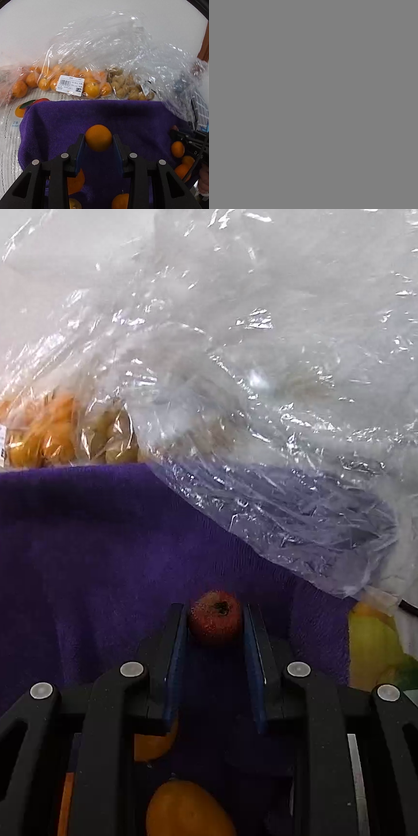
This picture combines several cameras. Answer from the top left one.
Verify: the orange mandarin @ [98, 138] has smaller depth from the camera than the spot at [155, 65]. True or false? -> True
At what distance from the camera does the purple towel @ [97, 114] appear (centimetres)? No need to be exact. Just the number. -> 16
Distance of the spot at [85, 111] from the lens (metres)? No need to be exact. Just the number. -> 0.15
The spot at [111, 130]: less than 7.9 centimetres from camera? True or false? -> False
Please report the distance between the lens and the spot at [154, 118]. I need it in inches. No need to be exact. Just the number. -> 8
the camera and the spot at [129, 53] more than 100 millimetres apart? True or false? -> True
